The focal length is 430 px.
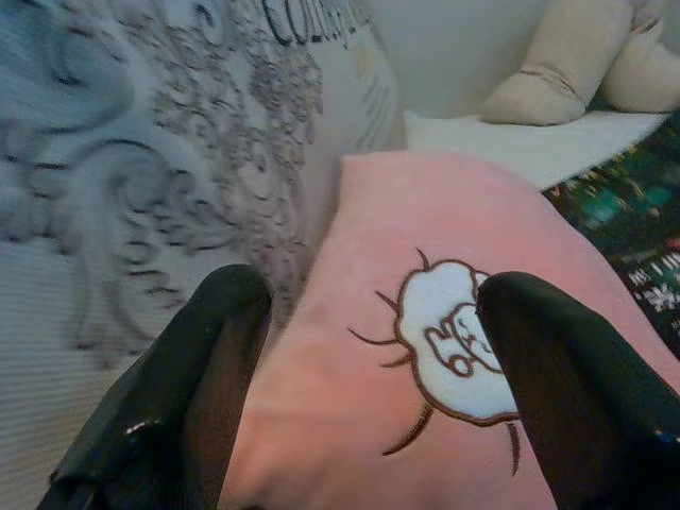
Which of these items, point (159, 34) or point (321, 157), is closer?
point (159, 34)

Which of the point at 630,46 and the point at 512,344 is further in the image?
the point at 630,46

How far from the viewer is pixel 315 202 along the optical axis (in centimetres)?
34.2

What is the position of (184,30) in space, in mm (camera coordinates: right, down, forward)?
(-77, -108, 205)

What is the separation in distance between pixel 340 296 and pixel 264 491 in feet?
0.304

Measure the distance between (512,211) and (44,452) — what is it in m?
0.265

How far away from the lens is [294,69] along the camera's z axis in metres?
0.344

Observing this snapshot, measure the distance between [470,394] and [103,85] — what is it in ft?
0.582

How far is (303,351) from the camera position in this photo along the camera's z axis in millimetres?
194

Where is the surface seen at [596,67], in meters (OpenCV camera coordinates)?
(0.575, -0.430, 0.979)

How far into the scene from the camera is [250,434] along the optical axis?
6.55 inches

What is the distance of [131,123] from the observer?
0.511 feet

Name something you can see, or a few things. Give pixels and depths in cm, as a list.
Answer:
- pink pillow (425, 425): 16.6 cm

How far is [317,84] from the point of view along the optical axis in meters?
0.390

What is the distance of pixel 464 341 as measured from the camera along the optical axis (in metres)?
0.190

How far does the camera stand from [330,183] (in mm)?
391

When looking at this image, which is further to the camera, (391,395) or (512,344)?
(391,395)

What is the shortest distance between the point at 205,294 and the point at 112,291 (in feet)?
0.224
